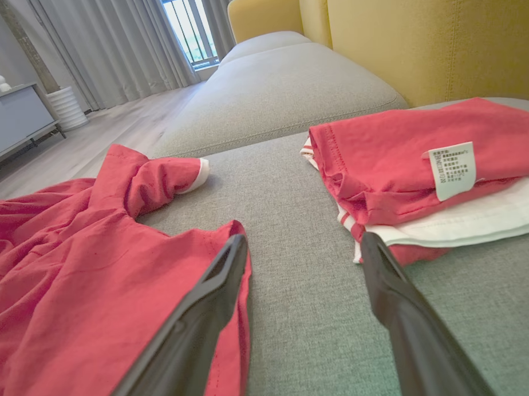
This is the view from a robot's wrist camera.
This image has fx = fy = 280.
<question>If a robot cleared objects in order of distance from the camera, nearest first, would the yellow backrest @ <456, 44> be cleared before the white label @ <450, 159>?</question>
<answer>no</answer>
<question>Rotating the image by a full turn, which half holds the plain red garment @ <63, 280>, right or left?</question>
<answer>left</answer>
